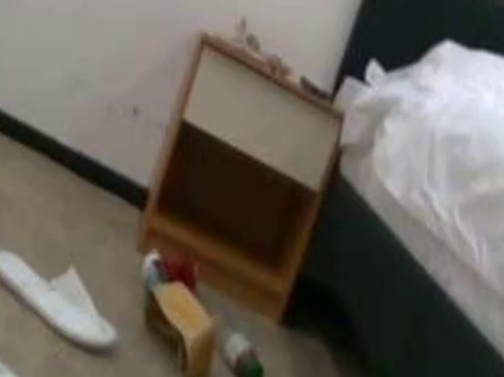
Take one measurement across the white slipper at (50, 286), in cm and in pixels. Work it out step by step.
True size ≈ 25.6 cm
Endpoints: (10, 251), (114, 343)
Size in pixels = √((114 − 10)² + (343 − 251)²) = 139 px
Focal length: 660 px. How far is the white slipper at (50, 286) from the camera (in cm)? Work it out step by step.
Distance = focal length × true size / size in pixels = 660 × 25.6 / 139 = 121.6 cm
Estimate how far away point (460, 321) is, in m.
0.925
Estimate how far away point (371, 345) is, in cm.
118.5
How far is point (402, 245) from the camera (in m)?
1.178
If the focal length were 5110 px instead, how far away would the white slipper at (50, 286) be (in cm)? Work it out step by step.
Distance = focal length × true size / size in pixels = 5110 × 25.6 / 139 = 941.1 cm
